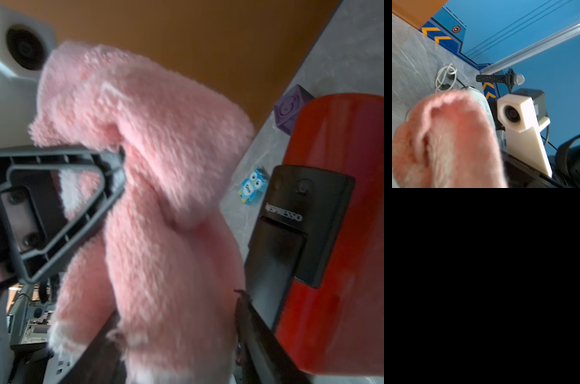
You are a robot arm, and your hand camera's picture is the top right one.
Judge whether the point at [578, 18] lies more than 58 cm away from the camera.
yes
